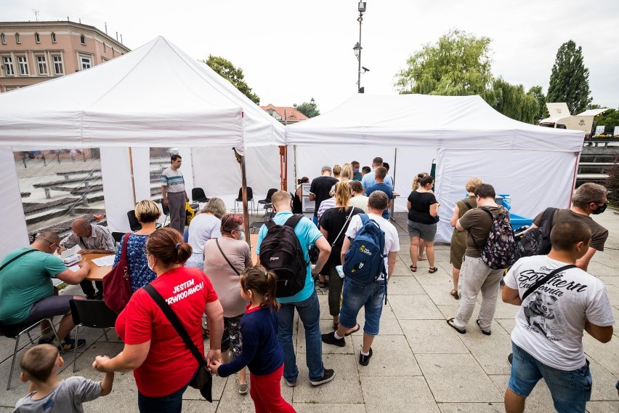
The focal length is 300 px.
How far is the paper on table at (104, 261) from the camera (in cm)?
354.2
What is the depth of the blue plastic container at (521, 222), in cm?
466.4
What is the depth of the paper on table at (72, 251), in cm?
370.0
